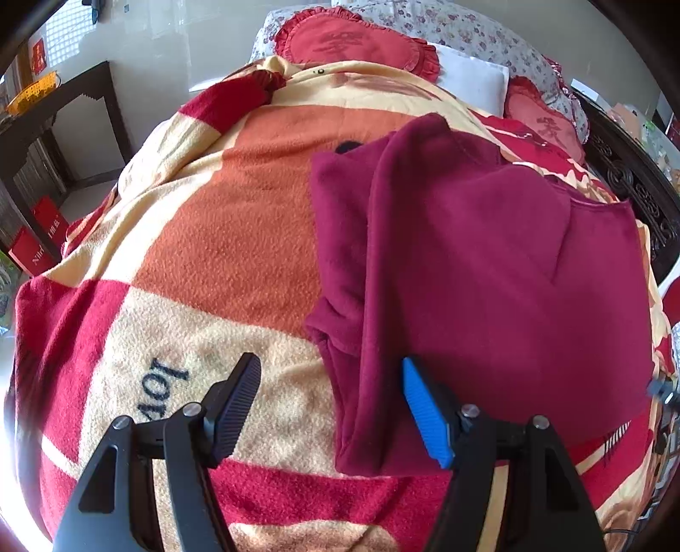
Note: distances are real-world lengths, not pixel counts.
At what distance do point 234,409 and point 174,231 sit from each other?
0.135 meters

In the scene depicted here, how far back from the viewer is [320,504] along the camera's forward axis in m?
0.100

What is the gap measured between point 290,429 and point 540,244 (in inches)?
7.82

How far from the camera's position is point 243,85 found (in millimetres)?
203

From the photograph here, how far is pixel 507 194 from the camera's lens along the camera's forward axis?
149 millimetres

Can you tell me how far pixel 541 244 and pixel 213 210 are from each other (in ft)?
0.773

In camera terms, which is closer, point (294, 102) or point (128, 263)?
point (128, 263)

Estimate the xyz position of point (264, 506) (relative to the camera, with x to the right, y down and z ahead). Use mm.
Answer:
(-32, 110, 95)

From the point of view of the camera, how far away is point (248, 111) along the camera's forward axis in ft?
0.728

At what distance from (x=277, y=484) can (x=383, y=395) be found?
2.83 inches

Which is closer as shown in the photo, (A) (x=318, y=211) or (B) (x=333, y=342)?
(B) (x=333, y=342)

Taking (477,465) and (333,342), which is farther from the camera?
(333,342)

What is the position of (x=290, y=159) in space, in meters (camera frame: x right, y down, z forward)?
(-0.032, -0.111, 0.199)

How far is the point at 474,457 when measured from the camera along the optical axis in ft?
0.171

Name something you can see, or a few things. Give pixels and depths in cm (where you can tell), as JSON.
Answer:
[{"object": "dark wooden table", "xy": [55, 115]}, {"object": "maroon fleece garment", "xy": [489, 263], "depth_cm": 13.9}, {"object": "white pillow", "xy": [476, 81]}]

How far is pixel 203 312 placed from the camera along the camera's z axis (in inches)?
5.43

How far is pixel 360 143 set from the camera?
195 millimetres

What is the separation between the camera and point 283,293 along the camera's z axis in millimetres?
151
